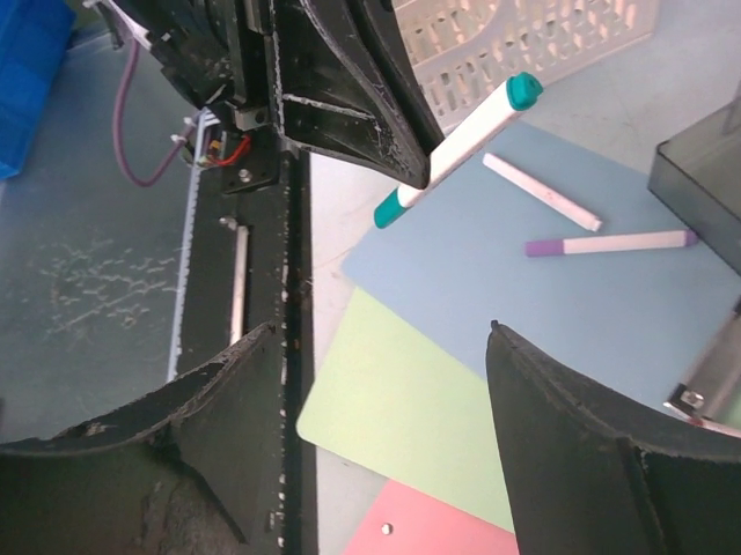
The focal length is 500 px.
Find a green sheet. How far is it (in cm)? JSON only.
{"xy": [396, 411], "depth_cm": 39.3}
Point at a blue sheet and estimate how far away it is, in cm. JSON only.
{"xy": [621, 312], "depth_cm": 36.7}
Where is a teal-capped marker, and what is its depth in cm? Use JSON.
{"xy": [512, 98], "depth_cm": 17.0}
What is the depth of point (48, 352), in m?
0.547
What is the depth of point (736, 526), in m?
0.048
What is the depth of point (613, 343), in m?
0.359
